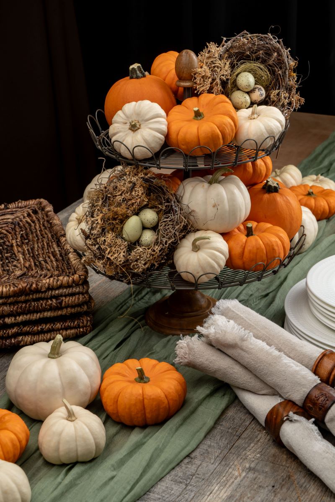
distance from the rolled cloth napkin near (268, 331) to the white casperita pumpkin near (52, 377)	25.9 centimeters
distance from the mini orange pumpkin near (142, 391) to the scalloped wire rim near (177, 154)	30.9 centimeters
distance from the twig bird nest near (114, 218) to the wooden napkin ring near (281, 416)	31.6 centimeters
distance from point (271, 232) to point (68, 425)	36.9 centimeters
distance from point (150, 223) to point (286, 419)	29.3 centimeters
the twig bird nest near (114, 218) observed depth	108.2 centimeters
